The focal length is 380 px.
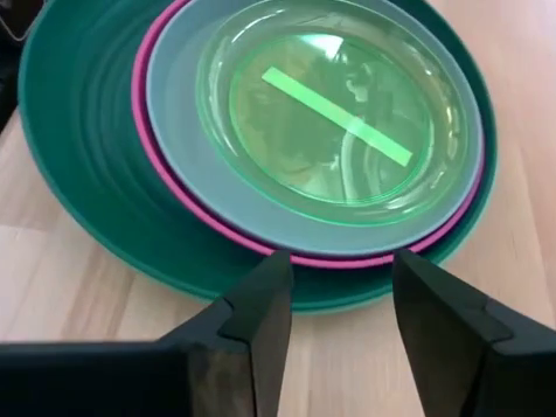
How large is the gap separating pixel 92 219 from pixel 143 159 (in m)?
0.048

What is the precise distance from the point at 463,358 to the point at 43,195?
21.8cm

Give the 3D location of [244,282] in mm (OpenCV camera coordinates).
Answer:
(-7, 16, 82)

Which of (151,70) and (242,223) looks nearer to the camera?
(242,223)

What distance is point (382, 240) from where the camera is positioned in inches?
6.64

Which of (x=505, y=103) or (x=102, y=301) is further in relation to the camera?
(x=505, y=103)

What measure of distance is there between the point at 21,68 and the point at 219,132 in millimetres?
92

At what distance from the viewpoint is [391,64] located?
0.229m

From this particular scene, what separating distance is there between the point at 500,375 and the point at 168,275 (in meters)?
0.124

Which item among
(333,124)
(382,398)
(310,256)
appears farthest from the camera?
(333,124)

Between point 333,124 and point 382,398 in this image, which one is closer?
point 382,398

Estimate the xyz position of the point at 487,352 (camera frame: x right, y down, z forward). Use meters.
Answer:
(0.034, 0.023, 0.058)

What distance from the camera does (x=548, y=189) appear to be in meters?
0.250

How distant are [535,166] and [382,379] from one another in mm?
190

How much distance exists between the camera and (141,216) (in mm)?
179

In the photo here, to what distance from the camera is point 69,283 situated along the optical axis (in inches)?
7.63

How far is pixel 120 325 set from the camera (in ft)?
0.616

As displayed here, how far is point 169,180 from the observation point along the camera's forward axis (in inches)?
6.71

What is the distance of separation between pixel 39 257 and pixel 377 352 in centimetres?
17.8

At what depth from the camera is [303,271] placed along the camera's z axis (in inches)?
6.69

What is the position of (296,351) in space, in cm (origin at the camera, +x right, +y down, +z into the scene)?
(0.9, 7.2, 19.2)

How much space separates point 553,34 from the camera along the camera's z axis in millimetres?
326

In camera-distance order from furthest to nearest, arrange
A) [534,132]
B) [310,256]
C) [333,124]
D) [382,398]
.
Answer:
[534,132] > [333,124] > [382,398] > [310,256]
